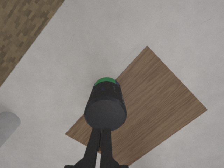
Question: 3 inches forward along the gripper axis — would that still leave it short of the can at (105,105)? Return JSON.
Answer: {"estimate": false}

